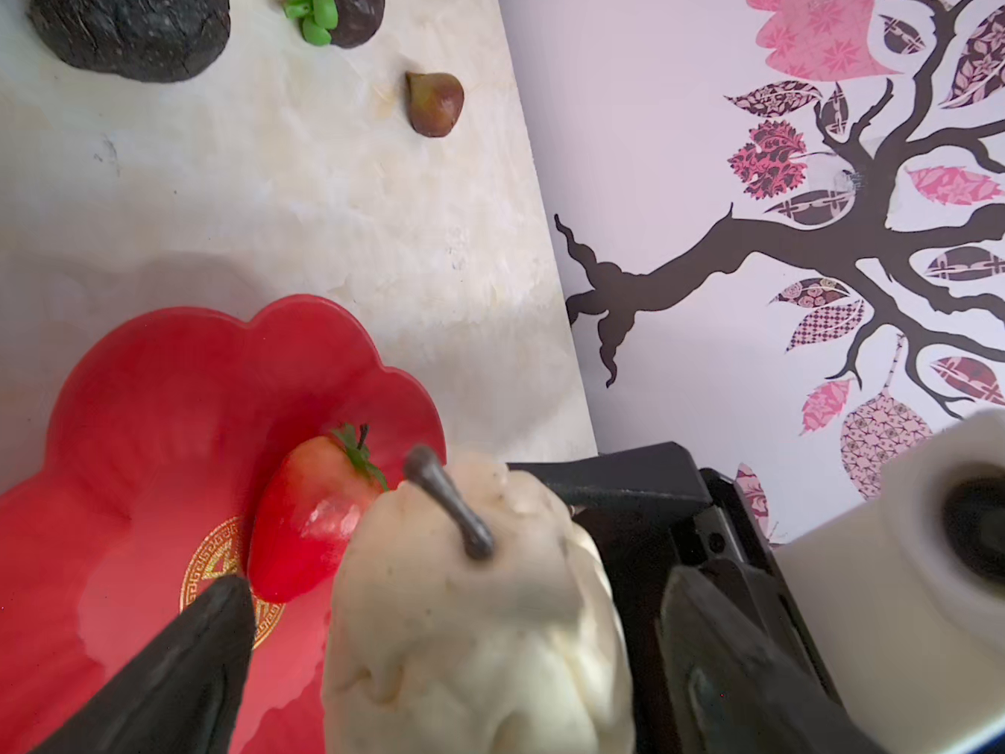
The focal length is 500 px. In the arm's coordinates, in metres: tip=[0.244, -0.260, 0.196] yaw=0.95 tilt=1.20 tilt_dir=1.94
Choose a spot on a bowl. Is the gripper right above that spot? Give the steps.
Bowl: at (39, 550)
Going straight down, the gripper lands at: (72, 582)
Offset right in the picture ≈ -0.019 m
Offset up in the picture ≈ 0.010 m
Picture right, in the arm's axes = (cos(yaw), sin(yaw)) = (cos(0.95), sin(0.95)) = (0.582, 0.813)
Picture up, in the arm's axes = (-sin(yaw), cos(yaw)) = (-0.813, 0.582)
Move = offset right · picture right + offset up · picture up = -0.019 · (0.582, 0.813) + 0.010 · (-0.813, 0.582) = (-0.019, -0.010) m
Goal = tip + move = (0.244, -0.260) + (-0.019, -0.010) = (0.225, -0.270) m
Distance to move = √((-0.019)² + (-0.010)²) = 0.021 m
Lined up (within 0.02 m)? 0.021 ≥ 0.02, so no
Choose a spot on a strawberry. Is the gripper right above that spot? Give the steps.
Strawberry: at (311, 518)
Going straight down, the gripper lands at: (72, 582)
Offset right in the picture ≈ 0.080 m
Offset up in the picture ≈ 0.024 m
Picture right, in the arm's axes = (cos(yaw), sin(yaw)) = (cos(0.95), sin(0.95)) = (0.582, 0.813)
Picture up, in the arm's axes = (-sin(yaw), cos(yaw)) = (-0.813, 0.582)
Move = offset right · picture right + offset up · picture up = 0.080 · (0.582, 0.813) + 0.024 · (-0.813, 0.582) = (0.027, 0.079) m
Goal = tip + move = (0.244, -0.260) + (0.027, 0.079) = (0.271, -0.181) m
Distance to move = √(0.027² + 0.079²) = 0.083 m
Lined up (within 0.02 m)? 0.083 ≥ 0.02, so no
